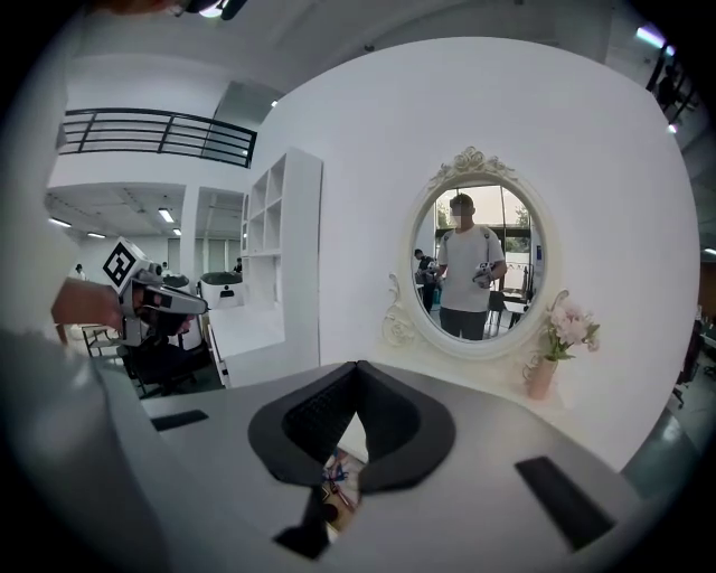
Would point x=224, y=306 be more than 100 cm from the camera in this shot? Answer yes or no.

Yes

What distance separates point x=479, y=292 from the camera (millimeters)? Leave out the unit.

504

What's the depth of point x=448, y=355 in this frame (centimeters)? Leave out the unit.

54.3

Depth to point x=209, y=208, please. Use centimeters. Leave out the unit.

265.3

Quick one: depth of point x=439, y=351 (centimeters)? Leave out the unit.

56.5

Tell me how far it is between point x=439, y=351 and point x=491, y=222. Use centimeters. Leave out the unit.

48.8

